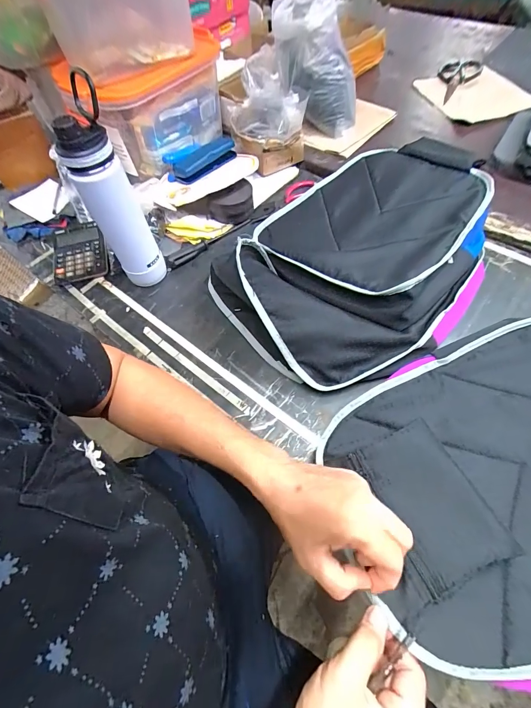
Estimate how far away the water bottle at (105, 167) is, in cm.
50.7
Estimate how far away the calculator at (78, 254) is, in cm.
64.8
